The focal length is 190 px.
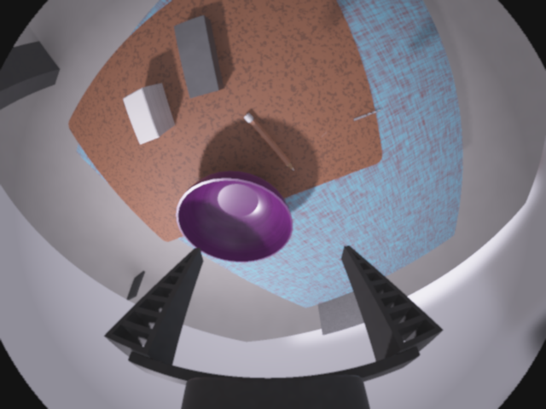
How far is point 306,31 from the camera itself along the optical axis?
7.16 inches

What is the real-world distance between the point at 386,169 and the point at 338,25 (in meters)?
0.282

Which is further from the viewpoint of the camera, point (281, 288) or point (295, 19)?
point (281, 288)

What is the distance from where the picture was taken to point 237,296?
2281 mm

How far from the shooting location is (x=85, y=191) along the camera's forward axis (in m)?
1.119

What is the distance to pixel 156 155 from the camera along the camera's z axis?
0.972 ft

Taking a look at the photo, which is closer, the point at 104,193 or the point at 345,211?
the point at 345,211

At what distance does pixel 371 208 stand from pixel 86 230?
2.682 meters

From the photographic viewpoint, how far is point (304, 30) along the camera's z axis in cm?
18.1

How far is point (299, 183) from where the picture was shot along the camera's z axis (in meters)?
0.349

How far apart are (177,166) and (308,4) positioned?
0.347m

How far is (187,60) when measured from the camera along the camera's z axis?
17.8 centimetres

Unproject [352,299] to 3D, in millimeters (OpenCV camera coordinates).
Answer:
(1088, 1298, 2199)

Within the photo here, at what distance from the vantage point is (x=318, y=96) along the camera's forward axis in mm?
248

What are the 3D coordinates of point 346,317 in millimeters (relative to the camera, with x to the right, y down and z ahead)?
(984, 1508, 2079)

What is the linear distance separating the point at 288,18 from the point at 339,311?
2816 millimetres

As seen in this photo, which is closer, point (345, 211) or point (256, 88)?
point (256, 88)
